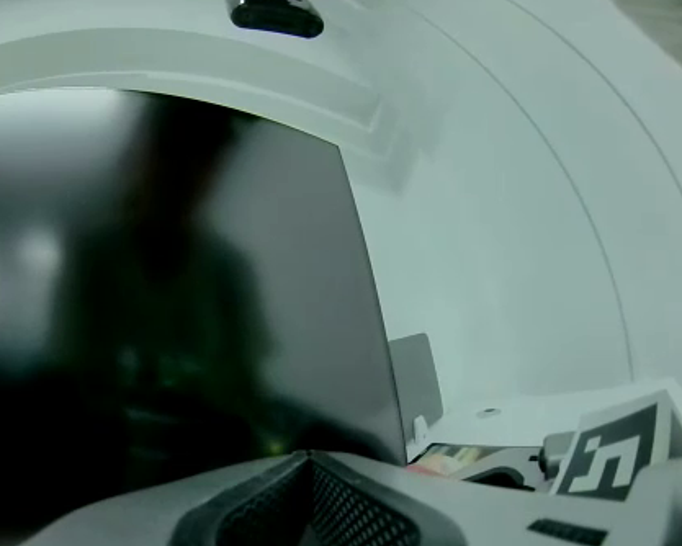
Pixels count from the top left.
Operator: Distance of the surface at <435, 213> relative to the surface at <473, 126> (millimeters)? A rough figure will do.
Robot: 356 millimetres
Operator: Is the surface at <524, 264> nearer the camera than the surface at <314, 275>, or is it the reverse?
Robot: The surface at <314, 275>
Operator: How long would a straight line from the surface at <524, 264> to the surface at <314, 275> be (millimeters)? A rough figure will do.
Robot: 802 millimetres
